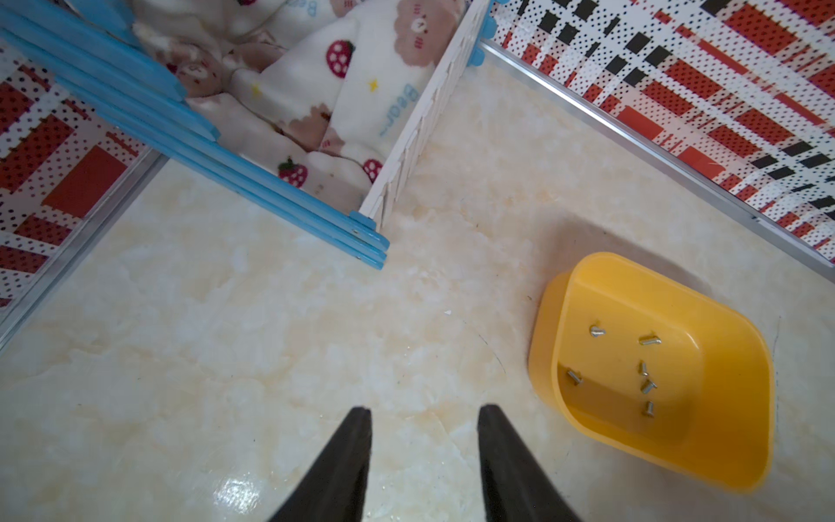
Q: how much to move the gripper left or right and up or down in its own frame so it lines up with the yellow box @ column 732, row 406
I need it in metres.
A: Right by 0.343 metres / down by 0.195 metres
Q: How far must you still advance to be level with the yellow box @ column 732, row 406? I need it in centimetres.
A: 15.5 centimetres
